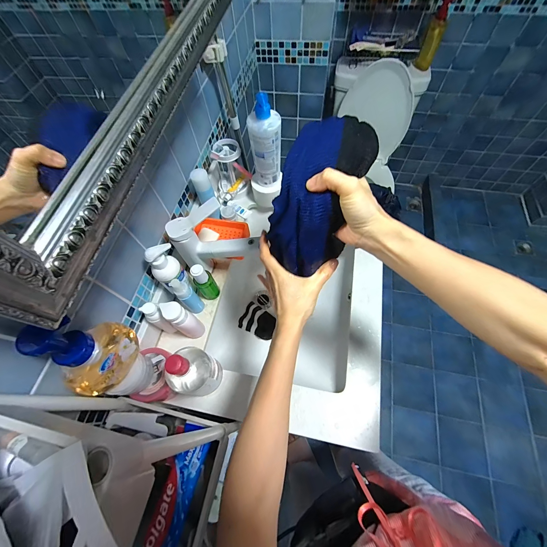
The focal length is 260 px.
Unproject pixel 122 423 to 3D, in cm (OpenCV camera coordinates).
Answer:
(-23.3, 23.0, 39.5)

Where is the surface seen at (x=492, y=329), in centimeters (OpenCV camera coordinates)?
(22.8, 5.8, 26.7)

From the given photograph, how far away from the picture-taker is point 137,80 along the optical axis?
235mm

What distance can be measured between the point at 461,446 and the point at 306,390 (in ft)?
3.71

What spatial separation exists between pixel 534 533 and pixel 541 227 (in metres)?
1.57

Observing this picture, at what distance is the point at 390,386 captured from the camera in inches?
49.10

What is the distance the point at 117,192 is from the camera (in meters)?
0.21

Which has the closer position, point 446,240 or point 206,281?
point 206,281

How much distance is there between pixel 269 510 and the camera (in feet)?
0.88

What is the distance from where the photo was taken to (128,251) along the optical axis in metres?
0.45

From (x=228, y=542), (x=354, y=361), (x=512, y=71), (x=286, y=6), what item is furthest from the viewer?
(x=512, y=71)

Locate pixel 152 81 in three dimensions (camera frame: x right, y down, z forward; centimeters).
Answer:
(-11.4, -18.2, 24.2)

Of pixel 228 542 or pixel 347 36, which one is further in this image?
pixel 347 36

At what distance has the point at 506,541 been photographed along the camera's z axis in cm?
95.3

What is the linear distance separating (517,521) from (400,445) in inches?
17.73

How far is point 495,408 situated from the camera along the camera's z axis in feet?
3.85

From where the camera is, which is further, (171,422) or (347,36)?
(347,36)

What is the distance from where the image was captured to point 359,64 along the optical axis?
118.5 cm

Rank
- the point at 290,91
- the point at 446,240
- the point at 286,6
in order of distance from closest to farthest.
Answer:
1. the point at 286,6
2. the point at 290,91
3. the point at 446,240

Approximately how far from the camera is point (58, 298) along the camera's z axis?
0.17m

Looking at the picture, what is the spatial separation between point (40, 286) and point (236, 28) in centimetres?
94.2

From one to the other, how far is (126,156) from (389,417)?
54.54 inches

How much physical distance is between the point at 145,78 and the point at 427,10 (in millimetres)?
1430
